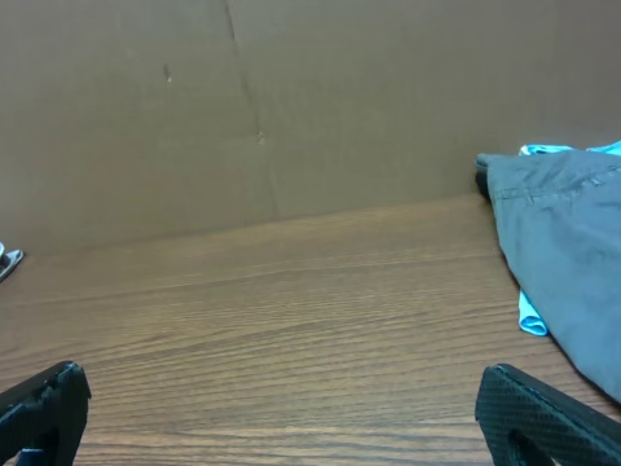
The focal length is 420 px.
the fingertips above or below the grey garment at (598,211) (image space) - below
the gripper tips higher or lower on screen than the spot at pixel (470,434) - higher
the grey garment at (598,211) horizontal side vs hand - right
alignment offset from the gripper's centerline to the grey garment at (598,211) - right 30.2 centimeters and down 7.7 centimeters
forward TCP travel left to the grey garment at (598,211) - 30.1 centimeters
